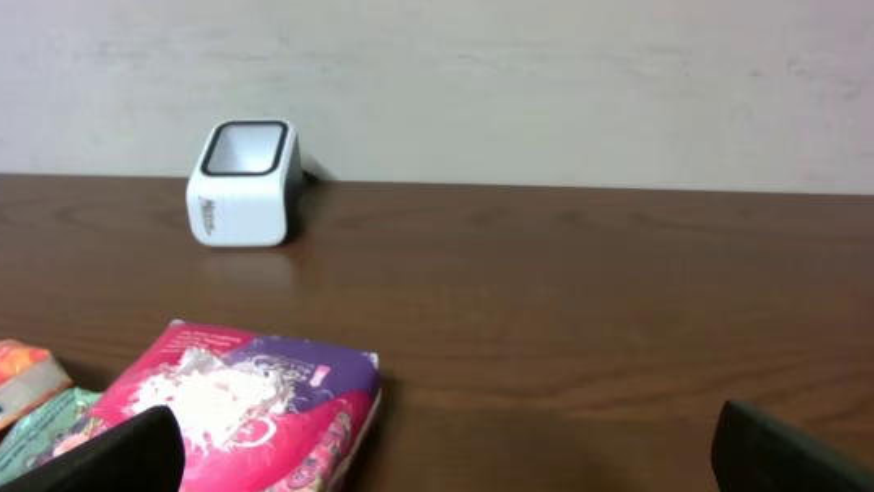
Question: how far left or right do the fingers have to go to be in line with the green packet
(A) left: 20 centimeters (B) right: 20 centimeters
Answer: A

Question: Find the distance between the green packet and the camera.
(A) 17 centimeters (B) 11 centimeters (C) 26 centimeters
Answer: C

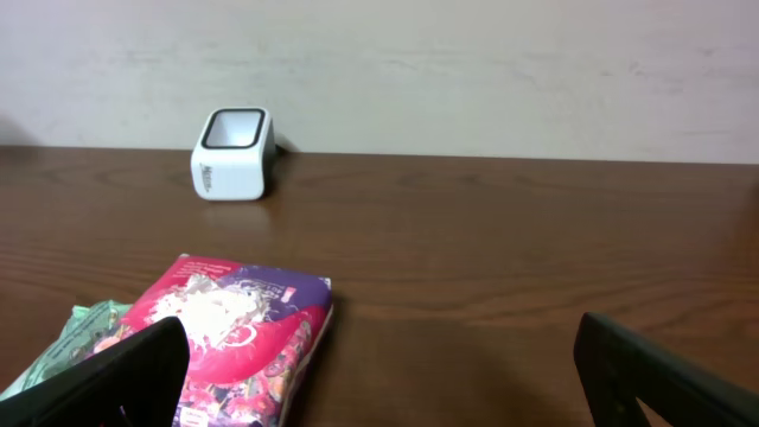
Question: how far left or right do the fingers have to go to be in line with the green packet
(A) right: 20 centimeters (B) left: 20 centimeters
Answer: B

Question: Find the distance between the green packet and the camera.
(A) 51 centimeters (B) 15 centimeters (C) 27 centimeters
Answer: C

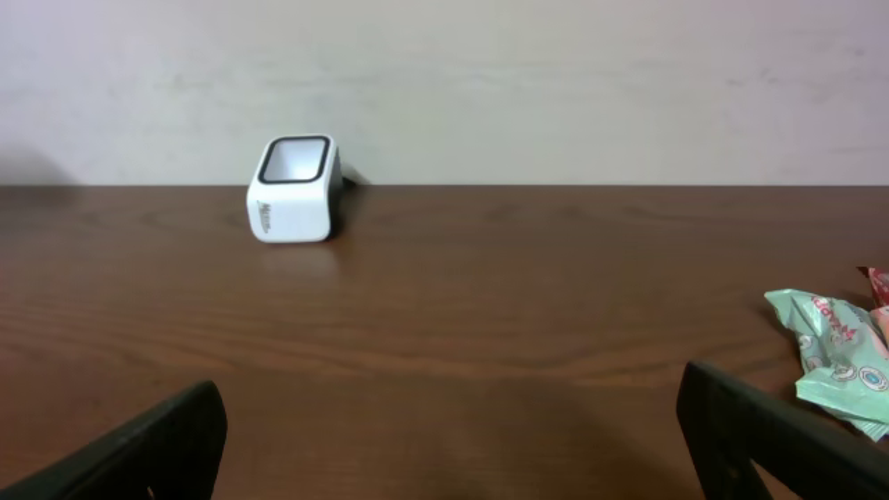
Question: how far left or right do the fingers have to go to be in line with the green packet
(A) right: 25 centimeters (B) left: 25 centimeters
Answer: A

Question: Find the distance between the green packet and the camera.
(A) 8 centimeters (B) 12 centimeters (C) 18 centimeters (D) 28 centimeters
Answer: D

